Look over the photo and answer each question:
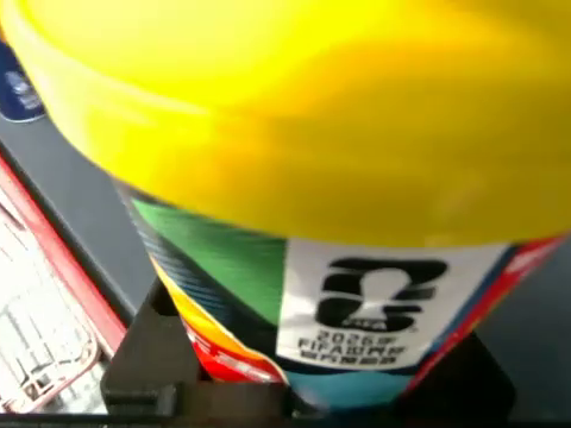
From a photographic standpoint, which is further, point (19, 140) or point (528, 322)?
point (19, 140)

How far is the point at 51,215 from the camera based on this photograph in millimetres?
302

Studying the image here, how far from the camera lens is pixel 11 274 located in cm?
125.2

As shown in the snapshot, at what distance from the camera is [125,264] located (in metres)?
0.27

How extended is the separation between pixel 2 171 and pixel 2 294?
1157 millimetres

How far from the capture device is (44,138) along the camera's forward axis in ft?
1.12

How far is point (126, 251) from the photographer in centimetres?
27.6

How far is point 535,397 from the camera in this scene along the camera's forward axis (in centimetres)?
22.5

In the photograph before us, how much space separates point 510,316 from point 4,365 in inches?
54.29

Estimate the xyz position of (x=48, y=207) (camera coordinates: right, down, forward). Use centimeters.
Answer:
(-19.2, -0.5, 30.6)

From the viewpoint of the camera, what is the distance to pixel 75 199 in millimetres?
303

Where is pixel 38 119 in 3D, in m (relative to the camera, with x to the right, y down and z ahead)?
(-0.233, -0.089, 0.354)

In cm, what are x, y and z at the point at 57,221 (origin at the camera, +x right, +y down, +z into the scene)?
(-17.9, 0.6, 29.7)

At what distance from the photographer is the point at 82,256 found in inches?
11.04

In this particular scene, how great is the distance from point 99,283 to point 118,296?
0.02 m

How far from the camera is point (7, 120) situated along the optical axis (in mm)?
354

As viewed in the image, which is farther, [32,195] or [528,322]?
[32,195]

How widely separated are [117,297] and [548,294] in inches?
10.88

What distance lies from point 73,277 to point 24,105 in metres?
0.18

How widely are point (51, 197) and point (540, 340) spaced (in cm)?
35.3
